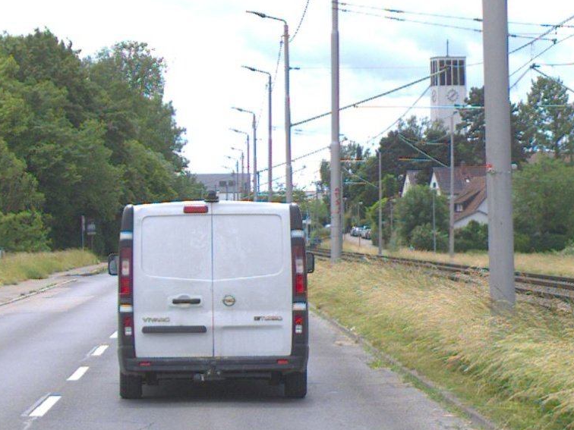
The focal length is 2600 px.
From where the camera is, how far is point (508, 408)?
71.6 ft

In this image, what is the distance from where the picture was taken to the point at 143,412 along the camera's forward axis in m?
23.1

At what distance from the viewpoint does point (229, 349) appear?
79.1 ft

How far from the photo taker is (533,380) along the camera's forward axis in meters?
19.2

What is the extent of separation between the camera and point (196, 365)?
24.0m

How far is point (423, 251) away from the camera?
136 feet

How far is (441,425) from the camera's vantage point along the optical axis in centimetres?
2138

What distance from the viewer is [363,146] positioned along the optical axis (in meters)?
56.3

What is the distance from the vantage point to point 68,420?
22053mm

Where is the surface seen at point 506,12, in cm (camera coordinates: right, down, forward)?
(198, -182, 2365)
